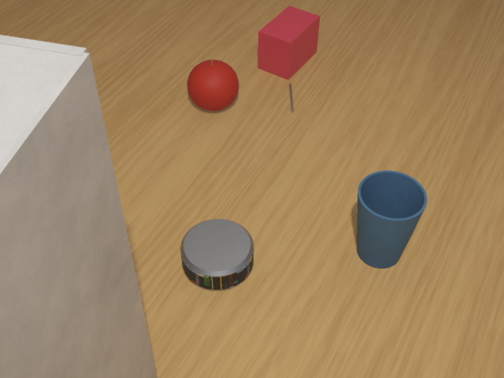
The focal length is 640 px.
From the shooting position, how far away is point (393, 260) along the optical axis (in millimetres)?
743

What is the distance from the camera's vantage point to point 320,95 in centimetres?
98.2

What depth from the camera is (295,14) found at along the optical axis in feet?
3.334

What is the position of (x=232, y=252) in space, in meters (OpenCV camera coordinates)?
(-0.022, 0.072, 0.725)

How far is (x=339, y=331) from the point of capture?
2.282ft

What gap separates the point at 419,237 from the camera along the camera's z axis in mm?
788

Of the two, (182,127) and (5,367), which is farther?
(182,127)

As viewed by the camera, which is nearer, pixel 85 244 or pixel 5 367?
pixel 5 367

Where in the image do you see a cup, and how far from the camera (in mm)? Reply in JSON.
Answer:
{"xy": [390, 201], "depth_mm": 751}

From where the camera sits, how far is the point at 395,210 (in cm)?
75.4

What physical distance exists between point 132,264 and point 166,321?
21.5 centimetres

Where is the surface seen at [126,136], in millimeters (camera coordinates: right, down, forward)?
(-180, -75, 913)

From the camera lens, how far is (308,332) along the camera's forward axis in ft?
2.276

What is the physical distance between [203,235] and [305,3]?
0.603m

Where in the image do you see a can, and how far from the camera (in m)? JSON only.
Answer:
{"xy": [217, 254], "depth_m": 0.723}

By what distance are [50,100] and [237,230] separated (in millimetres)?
434

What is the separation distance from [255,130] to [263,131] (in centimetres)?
1.2

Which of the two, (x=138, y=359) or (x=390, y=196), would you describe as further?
(x=390, y=196)

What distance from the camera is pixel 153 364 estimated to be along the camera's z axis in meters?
0.619
